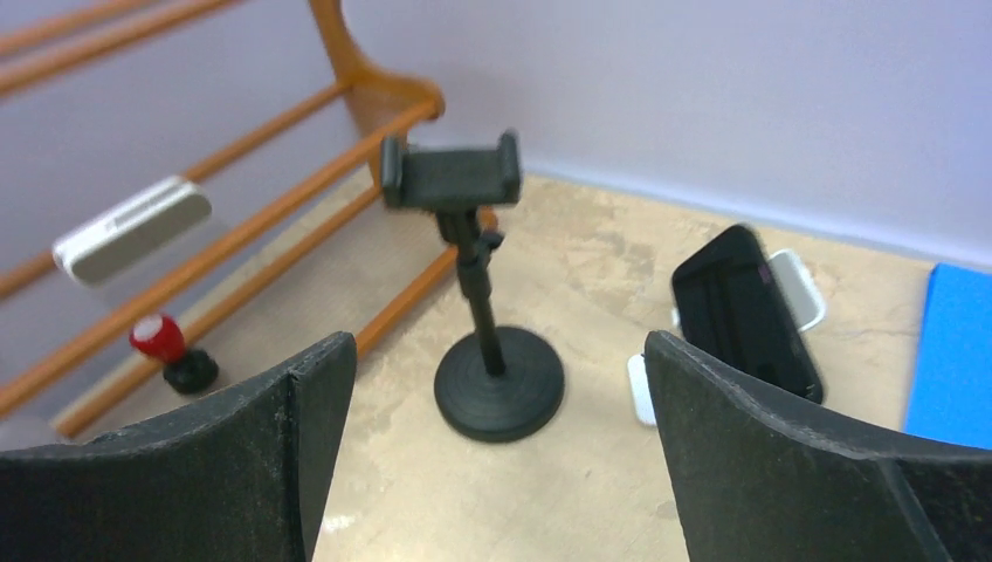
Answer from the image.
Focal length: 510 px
the thin dark phone L/R = Right.
TCP to the thin dark phone along tool axis = 4.3 inches.
